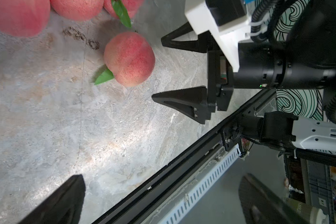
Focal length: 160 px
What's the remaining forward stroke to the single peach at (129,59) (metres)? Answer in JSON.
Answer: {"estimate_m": 0.166}
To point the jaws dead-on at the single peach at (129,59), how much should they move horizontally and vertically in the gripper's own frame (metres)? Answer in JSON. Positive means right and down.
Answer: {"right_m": -0.045, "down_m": -0.020}
